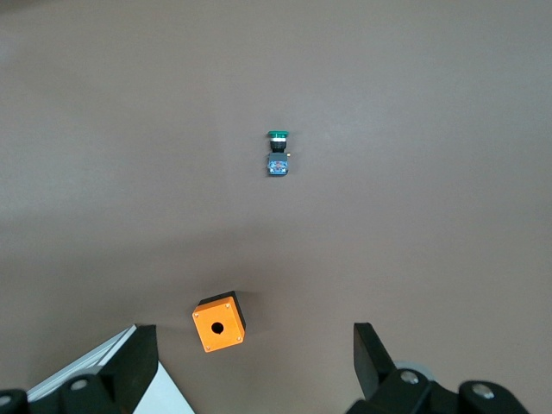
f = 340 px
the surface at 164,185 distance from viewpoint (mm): 632
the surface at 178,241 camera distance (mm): 644
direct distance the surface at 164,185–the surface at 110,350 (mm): 302
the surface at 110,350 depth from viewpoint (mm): 562
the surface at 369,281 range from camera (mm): 648
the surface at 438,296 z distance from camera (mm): 650
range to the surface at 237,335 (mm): 601
